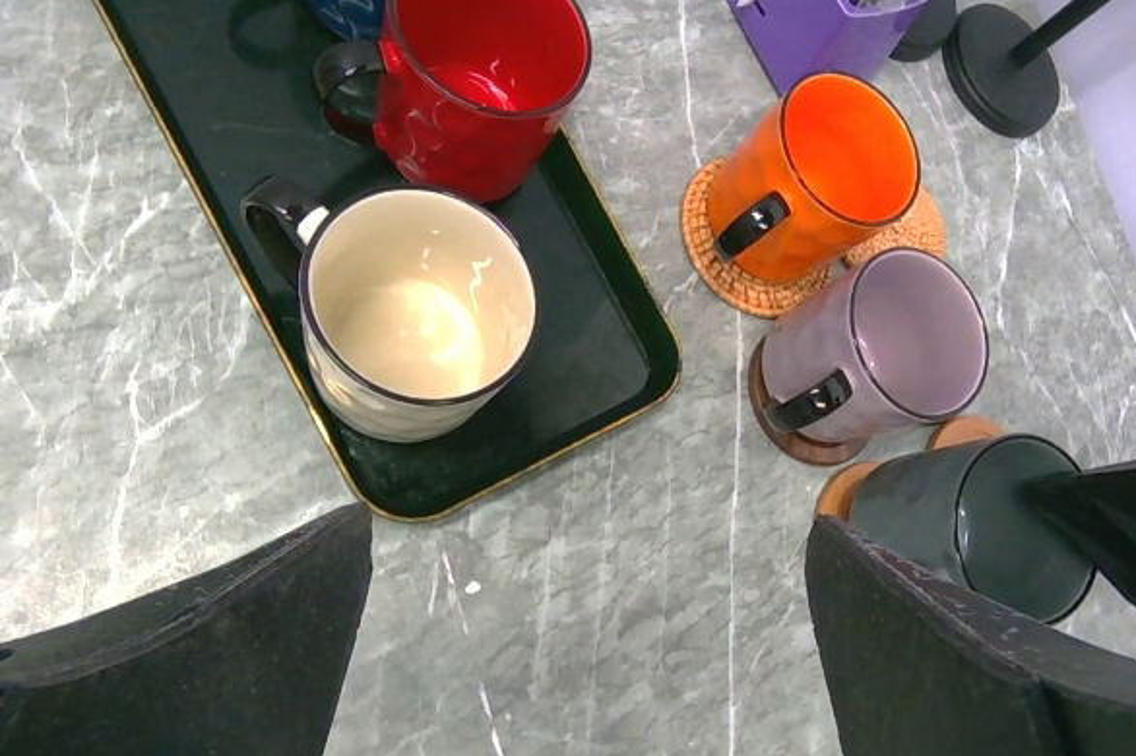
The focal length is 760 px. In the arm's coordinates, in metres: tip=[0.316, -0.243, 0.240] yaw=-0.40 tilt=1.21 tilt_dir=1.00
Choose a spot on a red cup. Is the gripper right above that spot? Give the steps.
Red cup: pixel (479, 55)
Where the gripper would land: (410, 602)
Error right in the picture ~ 0.002 m
Error up in the picture ~ 0.264 m
Picture right, in the arm's axes = (cos(yaw), sin(yaw)) = (cos(-0.40), sin(-0.40)) = (0.921, -0.389)
Picture up, in the arm's axes = (-sin(yaw), cos(yaw)) = (0.389, 0.921)
Move = error right * picture right + error up * picture up = 0.002 * (0.921, -0.389) + 0.264 * (0.389, 0.921) = (0.105, 0.242) m
Goal = tip + move = (0.316, -0.243) + (0.105, 0.242) = (0.421, -0.001) m
Distance to move = sqrt(0.105**2 + 0.242**2) = 0.264 m
Lined up (within 0.02 m)? 0.264 >= 0.02, so no
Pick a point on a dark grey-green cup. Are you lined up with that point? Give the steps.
Dark grey-green cup: pixel (950, 508)
Where the gripper would land: (410, 602)
Error right in the picture ~ 0.222 m
Error up in the picture ~ 0.044 m
Picture right, in the arm's axes = (cos(yaw), sin(yaw)) = (cos(-0.40), sin(-0.40)) = (0.921, -0.389)
Picture up, in the arm's axes = (-sin(yaw), cos(yaw)) = (0.389, 0.921)
Move = error right * picture right + error up * picture up = 0.222 * (0.921, -0.389) + 0.044 * (0.389, 0.921) = (0.222, -0.046) m
Goal = tip + move = (0.316, -0.243) + (0.222, -0.046) = (0.538, -0.289) m
Distance to move = sqrt(0.222**2 + (-0.046)**2) = 0.227 m
Lined up (within 0.02 m)? 0.227 >= 0.02, so no
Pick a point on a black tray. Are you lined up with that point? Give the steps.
Black tray: pixel (221, 43)
Where the gripper would land: (410, 602)
Error right in the picture ~ -0.115 m
Error up in the picture ~ 0.260 m
Picture right, in the arm's axes = (cos(yaw), sin(yaw)) = (cos(-0.40), sin(-0.40)) = (0.921, -0.389)
Picture up, in the arm's axes = (-sin(yaw), cos(yaw)) = (0.389, 0.921)
Move = error right * picture right + error up * picture up = -0.115 * (0.921, -0.389) + 0.260 * (0.389, 0.921) = (-0.005, 0.284) m
Goal = tip + move = (0.316, -0.243) + (-0.005, 0.284) = (0.311, 0.041) m
Distance to move = sqrt((-0.005)**2 + 0.284**2) = 0.284 m
Lined up (within 0.02 m)? 0.284 >= 0.02, so no
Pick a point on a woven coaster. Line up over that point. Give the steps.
Woven coaster: pixel (760, 297)
Where the gripper would land: (410, 602)
Error right in the picture ~ 0.186 m
Error up in the picture ~ 0.184 m
Picture right, in the arm's axes = (cos(yaw), sin(yaw)) = (cos(-0.40), sin(-0.40)) = (0.921, -0.389)
Picture up, in the arm's axes = (-sin(yaw), cos(yaw)) = (0.389, 0.921)
Move = error right * picture right + error up * picture up = 0.186 * (0.921, -0.389) + 0.184 * (0.389, 0.921) = (0.243, 0.097) m
Goal = tip + move = (0.316, -0.243) + (0.243, 0.097) = (0.559, -0.146) m
Distance to move = sqrt(0.243**2 + 0.097**2) = 0.262 m
Already lined up (within 0.02 m)? 0.262 >= 0.02, so no
